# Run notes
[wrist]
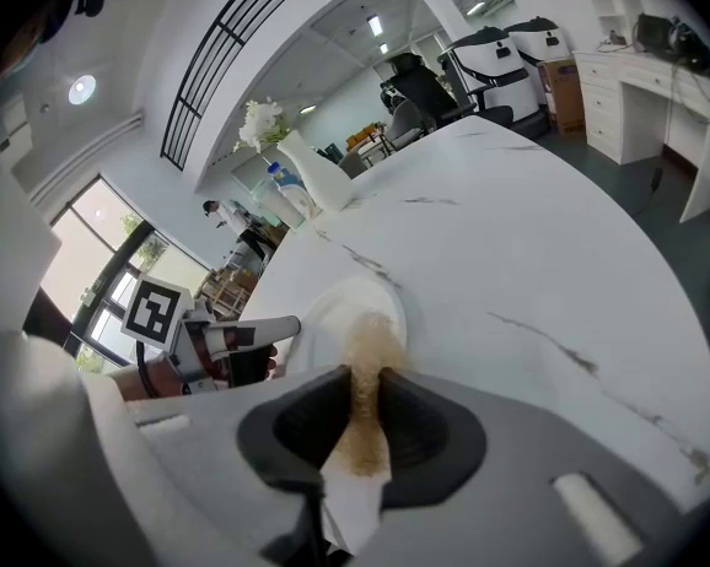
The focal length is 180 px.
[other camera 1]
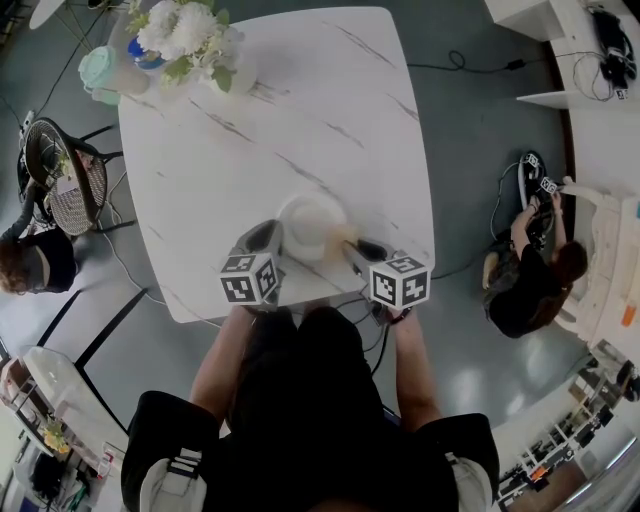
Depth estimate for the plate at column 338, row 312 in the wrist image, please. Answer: 21.7 centimetres
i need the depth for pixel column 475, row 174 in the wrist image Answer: 19.8 centimetres
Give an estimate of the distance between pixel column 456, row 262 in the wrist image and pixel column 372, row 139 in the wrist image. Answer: 302.9 centimetres
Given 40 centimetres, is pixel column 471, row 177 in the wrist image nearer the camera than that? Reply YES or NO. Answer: YES
